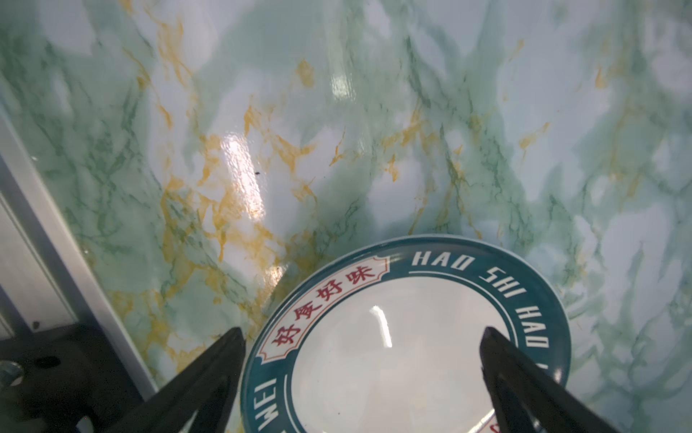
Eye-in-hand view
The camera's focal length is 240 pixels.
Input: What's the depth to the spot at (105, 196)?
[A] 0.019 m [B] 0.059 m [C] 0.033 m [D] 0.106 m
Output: D
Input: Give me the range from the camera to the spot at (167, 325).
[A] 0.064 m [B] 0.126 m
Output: B
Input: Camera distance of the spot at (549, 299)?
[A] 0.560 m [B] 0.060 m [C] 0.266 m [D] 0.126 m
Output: D
